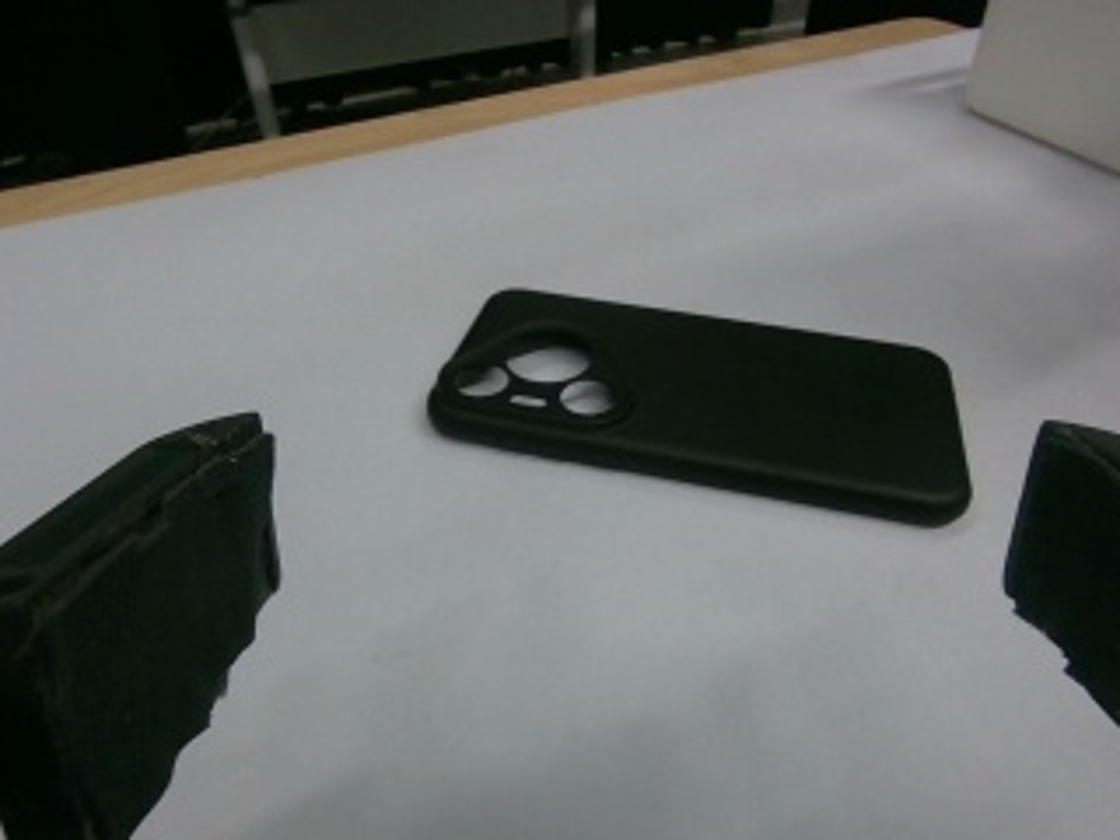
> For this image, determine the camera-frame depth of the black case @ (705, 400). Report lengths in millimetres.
Approximately 240 mm.
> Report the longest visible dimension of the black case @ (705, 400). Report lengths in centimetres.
About 16.0 cm, I think.
